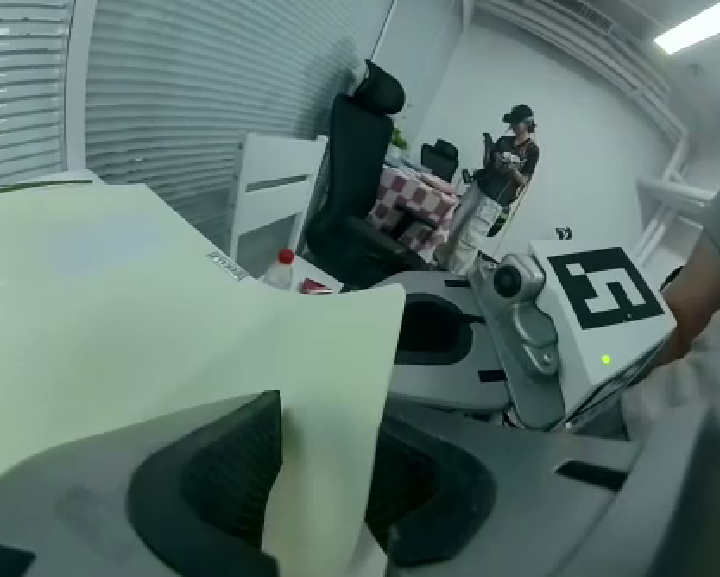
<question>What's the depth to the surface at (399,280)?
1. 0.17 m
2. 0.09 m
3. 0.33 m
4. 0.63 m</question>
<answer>1. 0.17 m</answer>
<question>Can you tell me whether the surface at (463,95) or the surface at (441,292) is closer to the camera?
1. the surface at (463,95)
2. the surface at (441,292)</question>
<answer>2. the surface at (441,292)</answer>
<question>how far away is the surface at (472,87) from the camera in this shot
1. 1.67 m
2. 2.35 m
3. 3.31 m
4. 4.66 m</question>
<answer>2. 2.35 m</answer>
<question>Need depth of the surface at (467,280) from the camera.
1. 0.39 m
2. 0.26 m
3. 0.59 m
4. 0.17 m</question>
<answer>4. 0.17 m</answer>
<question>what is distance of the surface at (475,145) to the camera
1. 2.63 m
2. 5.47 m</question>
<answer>1. 2.63 m</answer>
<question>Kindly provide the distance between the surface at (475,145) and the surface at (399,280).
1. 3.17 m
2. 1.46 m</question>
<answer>1. 3.17 m</answer>
